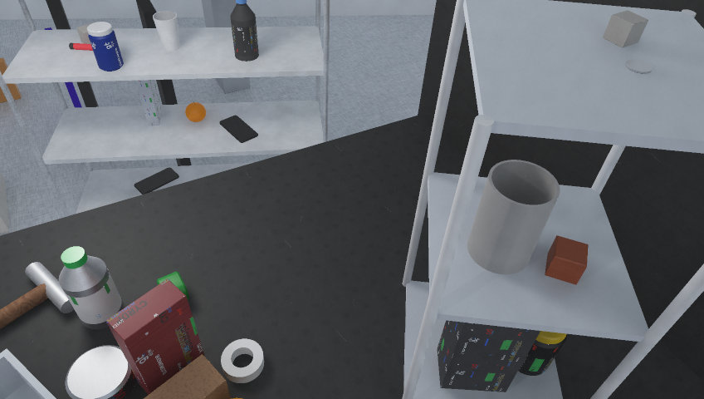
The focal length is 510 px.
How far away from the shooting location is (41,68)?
55.32 inches

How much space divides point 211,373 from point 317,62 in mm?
1044

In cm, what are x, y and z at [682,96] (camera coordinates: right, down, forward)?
(25.8, -8.0, 39.5)

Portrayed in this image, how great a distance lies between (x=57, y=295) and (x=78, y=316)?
53 millimetres

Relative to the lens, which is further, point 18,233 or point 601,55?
point 18,233

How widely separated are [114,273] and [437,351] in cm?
54.6

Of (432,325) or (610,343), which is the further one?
(610,343)

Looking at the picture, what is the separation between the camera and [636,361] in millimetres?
540

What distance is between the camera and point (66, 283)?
708mm

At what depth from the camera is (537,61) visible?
0.42 meters

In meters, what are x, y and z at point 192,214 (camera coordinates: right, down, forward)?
(-0.302, 0.027, 0.959)

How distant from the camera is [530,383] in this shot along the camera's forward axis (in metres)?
0.73

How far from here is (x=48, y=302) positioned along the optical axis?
0.81 meters

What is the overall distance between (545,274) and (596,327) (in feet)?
0.25

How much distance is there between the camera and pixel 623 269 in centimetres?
58.2

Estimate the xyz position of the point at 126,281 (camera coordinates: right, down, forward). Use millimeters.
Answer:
(-375, 136, 842)

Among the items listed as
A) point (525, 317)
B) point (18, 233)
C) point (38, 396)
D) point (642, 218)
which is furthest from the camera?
point (18, 233)

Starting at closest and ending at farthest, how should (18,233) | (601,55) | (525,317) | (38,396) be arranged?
1. (601,55)
2. (525,317)
3. (38,396)
4. (18,233)

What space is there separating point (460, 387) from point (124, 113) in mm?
1506

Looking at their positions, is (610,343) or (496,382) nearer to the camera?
(496,382)

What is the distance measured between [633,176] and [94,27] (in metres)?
1.32

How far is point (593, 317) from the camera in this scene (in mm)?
533

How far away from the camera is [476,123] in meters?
0.36
